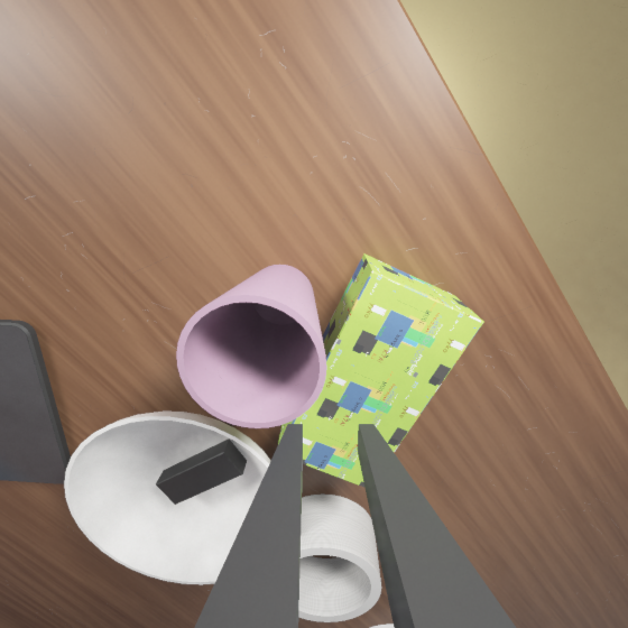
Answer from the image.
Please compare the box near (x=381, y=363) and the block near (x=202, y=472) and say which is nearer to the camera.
the box
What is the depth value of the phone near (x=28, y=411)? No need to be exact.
11 in
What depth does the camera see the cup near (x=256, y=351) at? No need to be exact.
8 in
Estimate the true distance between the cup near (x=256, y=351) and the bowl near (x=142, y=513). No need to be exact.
8 in
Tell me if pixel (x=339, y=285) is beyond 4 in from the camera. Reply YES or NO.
YES
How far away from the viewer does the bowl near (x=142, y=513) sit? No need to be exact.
12 in
